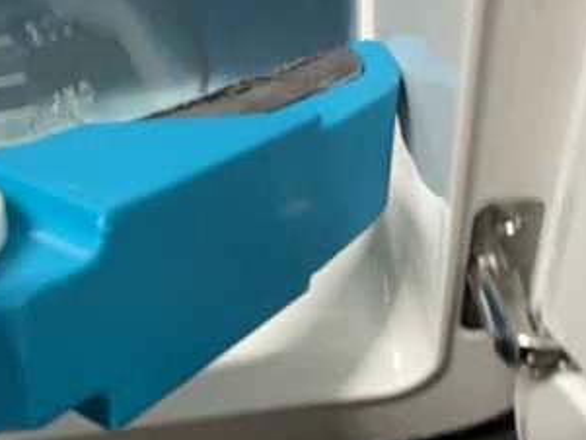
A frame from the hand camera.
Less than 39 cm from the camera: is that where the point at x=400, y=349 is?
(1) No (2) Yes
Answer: 2
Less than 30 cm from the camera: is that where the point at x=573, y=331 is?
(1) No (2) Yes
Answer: 2
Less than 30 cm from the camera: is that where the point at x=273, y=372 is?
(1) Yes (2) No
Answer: 1
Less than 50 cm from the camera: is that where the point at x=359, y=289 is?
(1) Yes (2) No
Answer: 1
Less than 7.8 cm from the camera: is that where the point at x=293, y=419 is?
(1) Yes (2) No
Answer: 2
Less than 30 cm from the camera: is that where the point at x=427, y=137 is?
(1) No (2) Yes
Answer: 2
